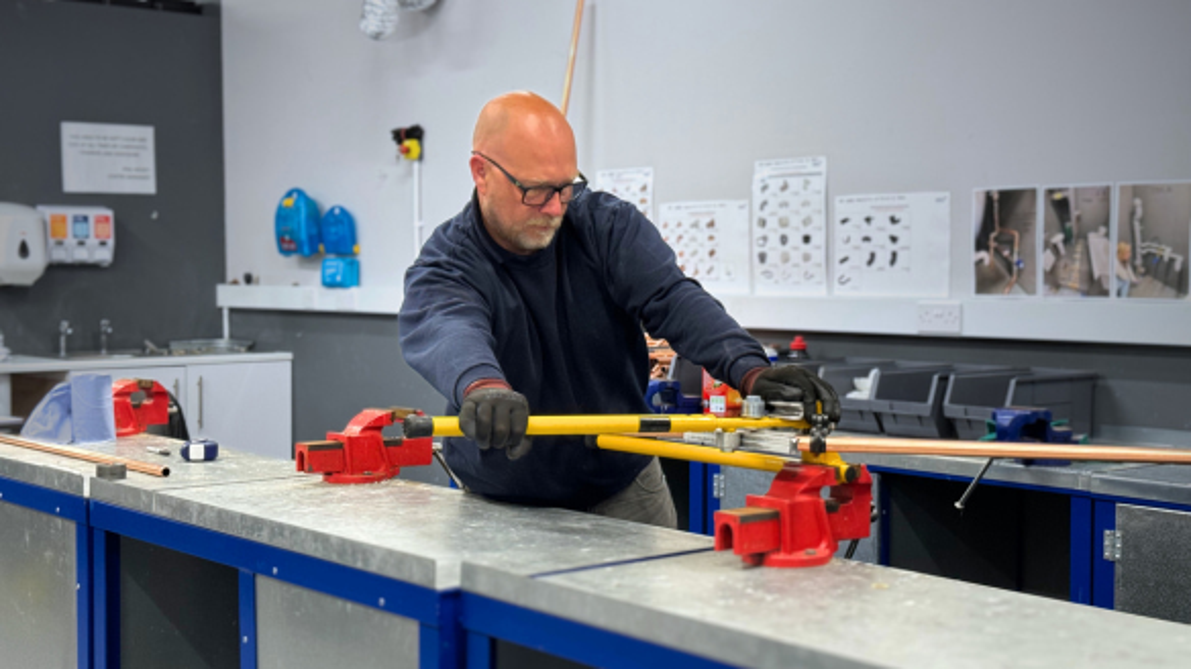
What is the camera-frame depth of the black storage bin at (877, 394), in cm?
339.3
